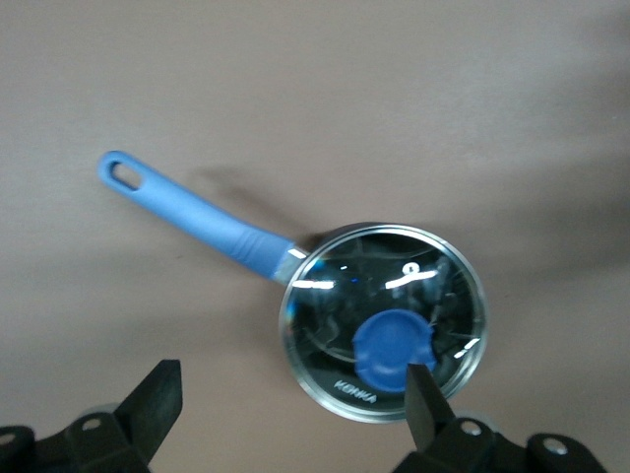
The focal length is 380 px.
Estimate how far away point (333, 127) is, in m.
0.380
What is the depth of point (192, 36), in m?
0.367
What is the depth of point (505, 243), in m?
0.398
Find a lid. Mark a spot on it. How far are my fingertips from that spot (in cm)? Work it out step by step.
Where the fingertips would meet: at (294, 385), depth ≈ 16.4 cm
Lid: at (386, 298), depth ≈ 31.0 cm
Ahead = object depth − fingertip depth = 31.0 − 16.4 = 14.6 cm
Right of the fingertips ≈ 6.6 cm
Down from the fingertips ≈ -1.6 cm
Distance = √(ahead² + right² + down²) = √(14.6² + 6.6² + (-1.6)²) = 16.1 cm
